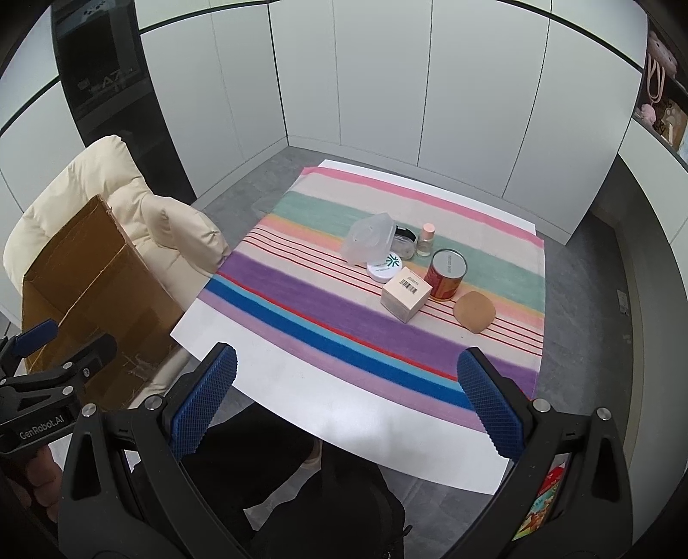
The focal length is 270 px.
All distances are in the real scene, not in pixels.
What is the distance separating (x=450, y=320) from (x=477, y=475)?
0.230 metres

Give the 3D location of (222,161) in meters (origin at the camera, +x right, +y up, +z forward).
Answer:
(-0.664, 0.590, 1.248)

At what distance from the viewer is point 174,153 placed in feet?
3.169

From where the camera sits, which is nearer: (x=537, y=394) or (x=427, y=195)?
(x=427, y=195)

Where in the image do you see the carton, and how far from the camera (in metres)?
[406,297], 0.343 metres

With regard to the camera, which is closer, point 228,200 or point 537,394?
point 537,394

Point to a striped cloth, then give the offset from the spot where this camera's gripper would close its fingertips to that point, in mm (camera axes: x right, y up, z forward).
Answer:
[344,318], offset (-2, -33, 247)

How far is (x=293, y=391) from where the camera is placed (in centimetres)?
31.5

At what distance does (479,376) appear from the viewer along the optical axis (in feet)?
0.281

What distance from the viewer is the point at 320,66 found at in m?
1.073

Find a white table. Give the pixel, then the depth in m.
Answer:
(301, 387), 0.318 m

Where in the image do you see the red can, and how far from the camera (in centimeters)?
[447, 275], 34.3 centimeters

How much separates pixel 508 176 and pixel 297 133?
1257mm

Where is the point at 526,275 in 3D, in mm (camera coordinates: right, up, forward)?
(335, -9, 405)

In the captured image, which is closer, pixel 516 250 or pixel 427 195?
pixel 516 250

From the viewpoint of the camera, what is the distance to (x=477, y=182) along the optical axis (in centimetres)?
113.8

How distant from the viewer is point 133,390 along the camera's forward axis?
322 mm

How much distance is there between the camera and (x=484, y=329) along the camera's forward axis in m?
0.352

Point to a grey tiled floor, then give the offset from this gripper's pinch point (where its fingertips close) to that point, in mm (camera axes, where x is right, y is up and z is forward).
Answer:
[258,181], offset (-492, 542, 1261)

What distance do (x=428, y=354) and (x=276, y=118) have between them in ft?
5.299

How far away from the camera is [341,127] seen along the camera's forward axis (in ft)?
4.350

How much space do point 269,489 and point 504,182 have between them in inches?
54.53
